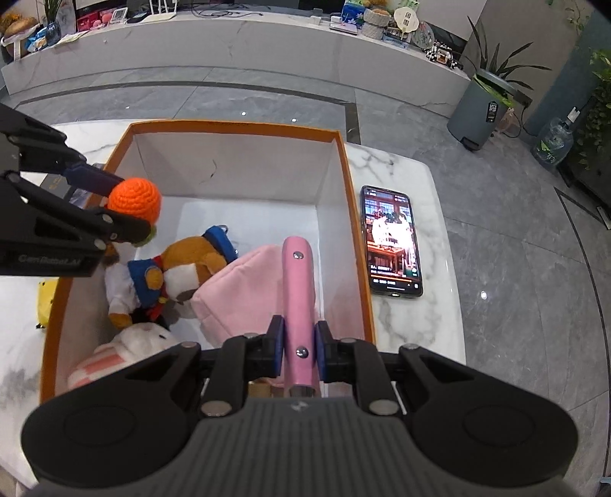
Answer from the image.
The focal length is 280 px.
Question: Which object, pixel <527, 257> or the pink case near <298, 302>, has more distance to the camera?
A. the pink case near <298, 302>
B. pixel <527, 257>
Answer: B.

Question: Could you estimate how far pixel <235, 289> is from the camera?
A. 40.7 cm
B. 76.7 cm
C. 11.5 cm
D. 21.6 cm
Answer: D.

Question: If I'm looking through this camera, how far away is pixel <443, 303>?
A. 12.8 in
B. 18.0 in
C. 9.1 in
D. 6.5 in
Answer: A.

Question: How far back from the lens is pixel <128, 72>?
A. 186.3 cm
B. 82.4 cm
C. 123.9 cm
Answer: C.

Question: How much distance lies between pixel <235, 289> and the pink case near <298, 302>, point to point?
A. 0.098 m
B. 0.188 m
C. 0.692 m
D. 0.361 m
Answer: A.

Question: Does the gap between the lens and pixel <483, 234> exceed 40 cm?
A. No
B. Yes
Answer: B.

